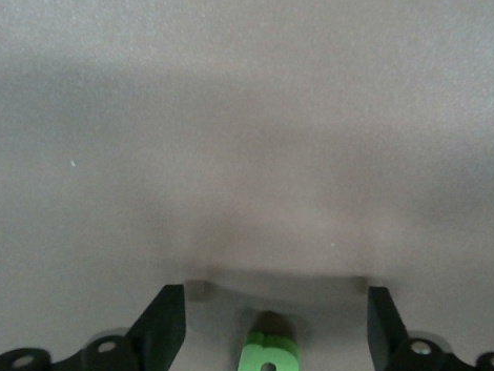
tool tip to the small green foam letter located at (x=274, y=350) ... 0.016 m
